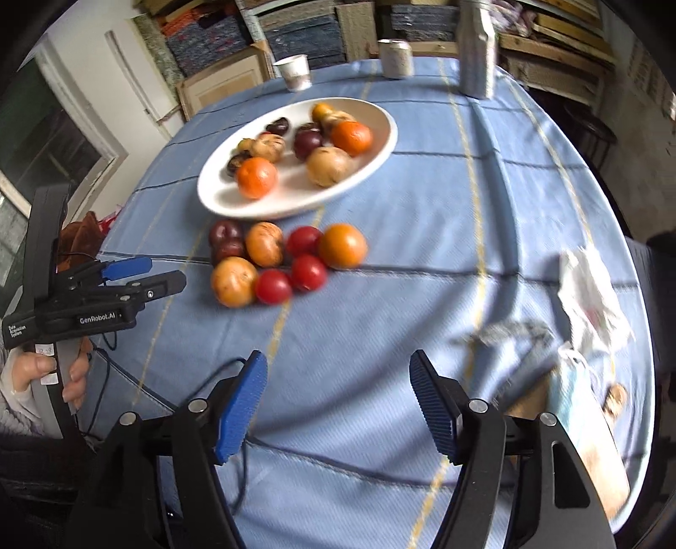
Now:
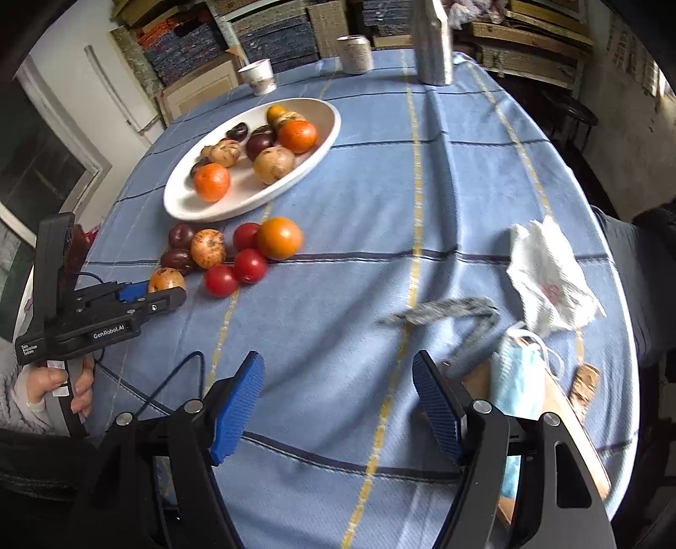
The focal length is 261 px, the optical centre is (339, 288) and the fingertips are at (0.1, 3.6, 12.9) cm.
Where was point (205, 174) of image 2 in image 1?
[250, 168]
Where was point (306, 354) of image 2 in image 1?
[371, 371]
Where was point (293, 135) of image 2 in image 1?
[348, 136]
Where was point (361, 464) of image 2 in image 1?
[426, 480]
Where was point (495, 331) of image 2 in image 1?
[547, 352]
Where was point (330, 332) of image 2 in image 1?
[399, 349]
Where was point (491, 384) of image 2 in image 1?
[548, 401]
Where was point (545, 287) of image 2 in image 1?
[589, 311]
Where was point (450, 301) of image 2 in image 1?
[514, 322]
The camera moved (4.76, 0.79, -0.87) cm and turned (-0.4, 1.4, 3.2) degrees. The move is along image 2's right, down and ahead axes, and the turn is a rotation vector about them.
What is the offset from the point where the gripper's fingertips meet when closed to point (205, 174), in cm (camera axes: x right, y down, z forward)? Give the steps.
Same point in image 1: (250, 168)
Lens distortion: too large to triangulate
Depth by eye ≈ 25.3 cm
Right of the camera ≈ -15.7 cm
Down from the camera ≈ -13.3 cm
From the fingertips = (right, down, depth) - fingertips = (-15.7, -13.3, 25.3) - (0.1, 3.6, 12.9) = (-15.8, -16.9, 12.4) cm
Between the fingers? no
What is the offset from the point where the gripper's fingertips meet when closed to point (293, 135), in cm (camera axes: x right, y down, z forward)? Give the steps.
Same point in image 1: (348, 136)
Lens distortion: too large to triangulate
Depth by eye ≈ 25.8 cm
Right of the camera ≈ -5.4 cm
Down from the camera ≈ -17.5 cm
From the fingertips = (right, down, depth) - fingertips = (-5.4, -17.5, 25.8) - (0.1, 3.6, 12.9) = (-5.5, -21.1, 12.9) cm
Between the fingers? no
